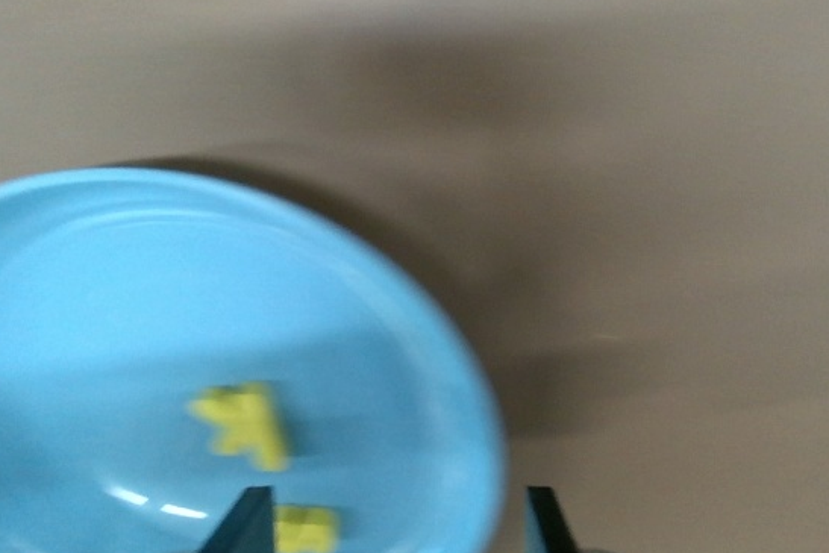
Operator: Work out how far left or right the blue plate at x=84, y=299 is from the claw.
Robot: 9.6 cm left
Operator: Measured only along the gripper's pointing direction, how far away from the fingertips is the blue plate at x=84, y=299?
Robot: Approximately 1.7 cm
